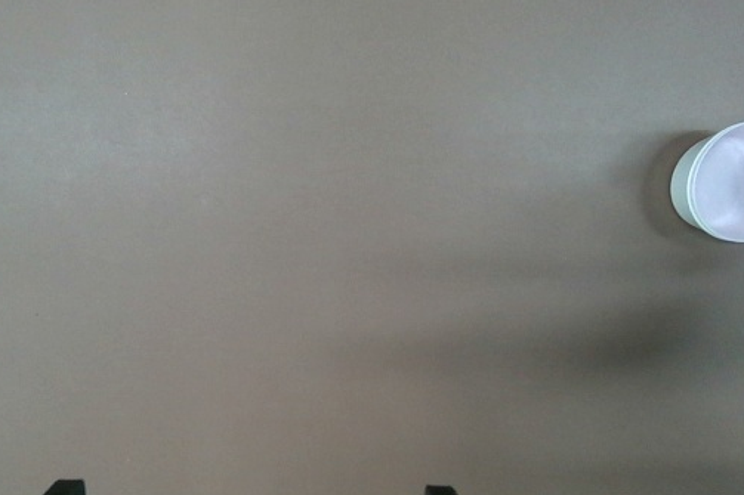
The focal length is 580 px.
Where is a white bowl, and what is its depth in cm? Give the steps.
Position in the image: (716, 178)
Edge pixels: (715, 135), (715, 237)
Apparent size = 237 − 135 = 102 px
Actual size ≈ 10.0 cm
Distance = focal length × actual size ÷ apparent size = 580 × 10.0 ÷ 102 = 56.9 cm
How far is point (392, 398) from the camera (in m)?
0.638
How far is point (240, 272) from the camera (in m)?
0.617
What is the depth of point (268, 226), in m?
0.610
